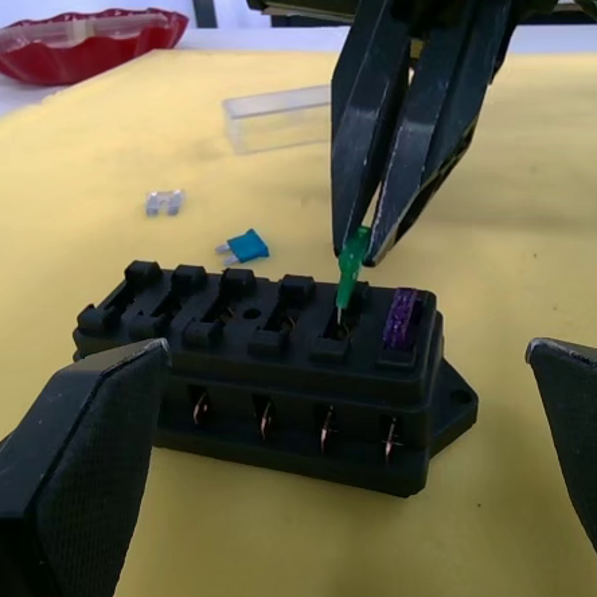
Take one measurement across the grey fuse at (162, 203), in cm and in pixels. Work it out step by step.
Physical span ~ 1.8 cm
Endpoints: (145, 203), (182, 203)
Span in the image = 182 - 145 = 37 px
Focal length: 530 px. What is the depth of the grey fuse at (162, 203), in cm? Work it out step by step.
Depth = focal length * physical span / span in the image = 530 * 1.8 / 37 = 25.8 cm
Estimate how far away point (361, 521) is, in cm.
12.1
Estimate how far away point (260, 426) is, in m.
0.132
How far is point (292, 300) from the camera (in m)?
0.144
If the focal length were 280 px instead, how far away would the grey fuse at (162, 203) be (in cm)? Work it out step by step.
Depth = focal length * physical span / span in the image = 280 * 1.8 / 37 = 13.6 cm
